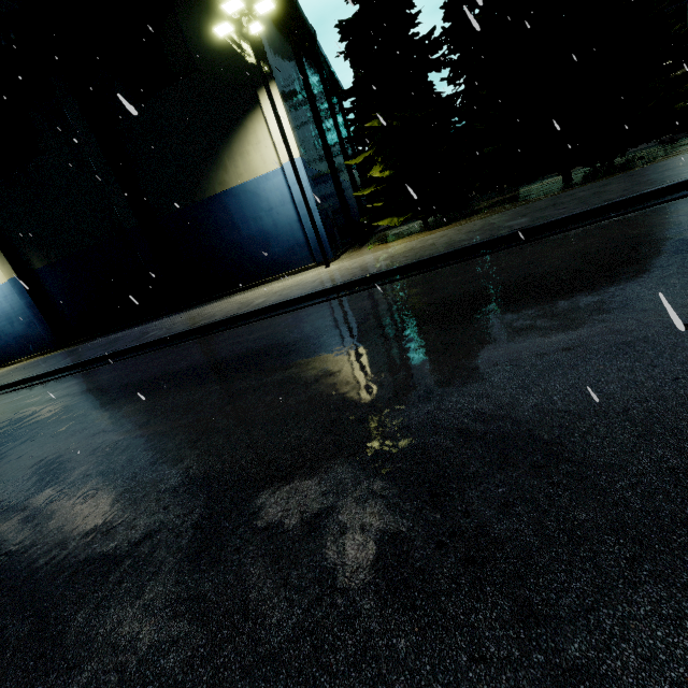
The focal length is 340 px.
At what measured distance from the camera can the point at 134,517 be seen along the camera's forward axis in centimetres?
303

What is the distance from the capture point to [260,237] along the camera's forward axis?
747 inches

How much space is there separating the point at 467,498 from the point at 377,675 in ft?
3.30

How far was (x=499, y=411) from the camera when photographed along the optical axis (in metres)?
2.76

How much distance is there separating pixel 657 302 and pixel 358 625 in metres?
4.09

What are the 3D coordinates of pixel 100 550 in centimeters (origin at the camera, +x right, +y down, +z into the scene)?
(-195, 166, 276)

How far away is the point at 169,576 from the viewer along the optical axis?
7.50 feet

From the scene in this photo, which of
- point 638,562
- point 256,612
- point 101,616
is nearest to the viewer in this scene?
point 638,562

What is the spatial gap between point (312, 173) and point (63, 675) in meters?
22.0

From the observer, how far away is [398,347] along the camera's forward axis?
4.67 m

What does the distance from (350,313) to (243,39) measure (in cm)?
1585

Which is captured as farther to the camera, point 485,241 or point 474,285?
point 485,241

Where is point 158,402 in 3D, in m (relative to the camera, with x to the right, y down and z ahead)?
(-3.16, 1.00, 5.86)

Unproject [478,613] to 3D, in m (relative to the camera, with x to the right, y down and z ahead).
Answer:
(0.60, 1.20, 1.53)

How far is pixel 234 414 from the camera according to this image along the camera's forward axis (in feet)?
14.4

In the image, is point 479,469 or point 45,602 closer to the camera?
point 479,469

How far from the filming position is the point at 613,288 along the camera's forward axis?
165 inches

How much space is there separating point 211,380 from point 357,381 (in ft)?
10.5

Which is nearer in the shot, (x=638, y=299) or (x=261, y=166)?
(x=638, y=299)

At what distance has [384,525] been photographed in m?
2.12

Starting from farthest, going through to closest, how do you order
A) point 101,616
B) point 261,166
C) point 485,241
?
1. point 261,166
2. point 485,241
3. point 101,616

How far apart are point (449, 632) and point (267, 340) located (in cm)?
646

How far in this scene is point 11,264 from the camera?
71.5ft
